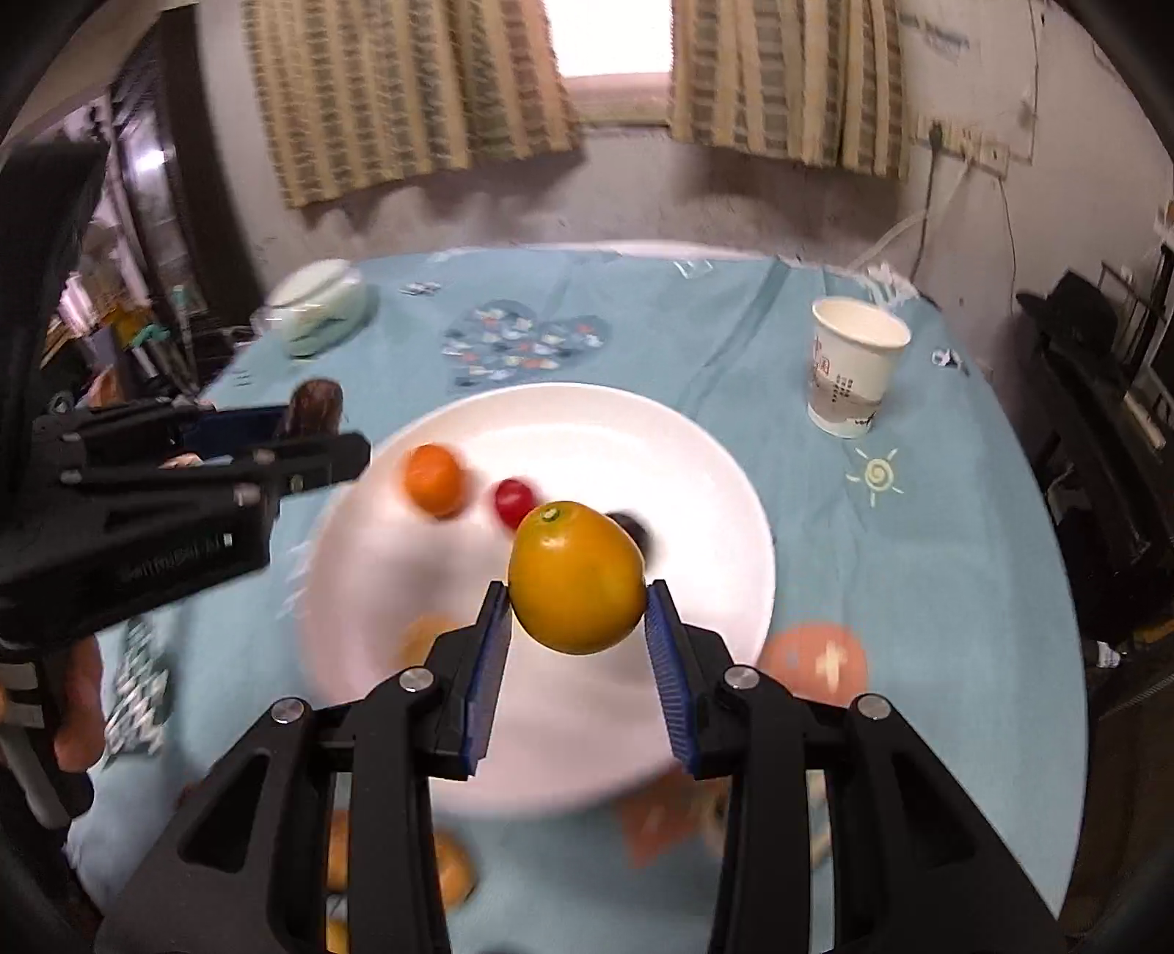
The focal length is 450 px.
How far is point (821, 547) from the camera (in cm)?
23.0
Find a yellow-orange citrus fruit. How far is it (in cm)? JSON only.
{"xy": [577, 580], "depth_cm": 10.3}
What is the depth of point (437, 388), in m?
0.369
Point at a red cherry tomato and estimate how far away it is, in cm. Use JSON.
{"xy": [514, 500], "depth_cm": 24.6}
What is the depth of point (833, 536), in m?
0.233
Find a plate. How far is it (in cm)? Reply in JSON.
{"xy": [588, 419], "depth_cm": 29.3}
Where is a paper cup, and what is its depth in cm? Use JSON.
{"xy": [852, 365], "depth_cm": 24.3}
